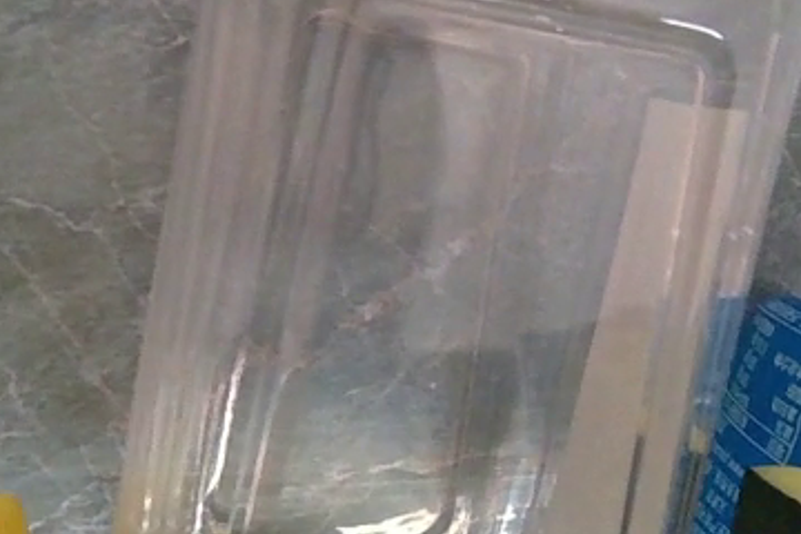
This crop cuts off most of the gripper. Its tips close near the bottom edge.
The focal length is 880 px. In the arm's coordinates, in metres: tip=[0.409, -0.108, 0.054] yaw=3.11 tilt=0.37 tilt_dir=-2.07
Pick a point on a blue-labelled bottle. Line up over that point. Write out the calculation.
Blue-labelled bottle: pixel (790, 432)
Going straight down, the gripper lands at: (336, 387)
Offset right in the image ≈ 0.063 m
Offset up in the image ≈ -0.006 m
Image right, in the arm's axes = (cos(yaw), sin(yaw)) = (cos(3.11), sin(3.11)) = (-1.000, 0.032)
Image up, in the arm's axes = (-sin(yaw), cos(yaw)) = (-0.032, -1.000)
Move = offset right · image right + offset up · image up = 0.063 · (-1.000, 0.032) + (-0.006) · (-0.032, -1.000) = (-0.063, 0.008) m
Goal = tip + move = (0.409, -0.108) + (-0.063, 0.008) = (0.346, -0.100) m
Length of the move = √((-0.063)² + 0.008²) = 0.064 m
Lined up before moving (within 0.02 m)? 0.064 ≥ 0.02, so no
